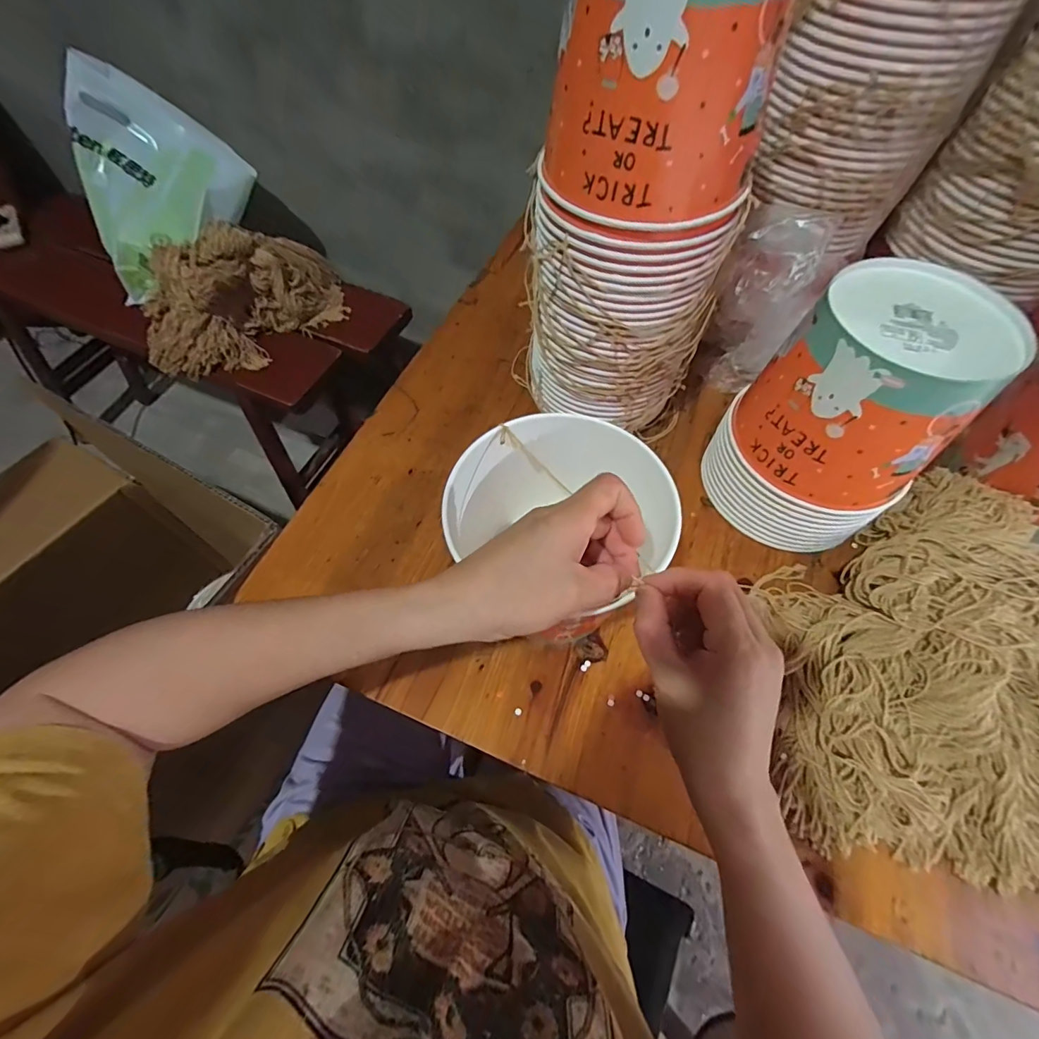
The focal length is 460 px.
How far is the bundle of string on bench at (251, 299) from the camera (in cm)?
83.1
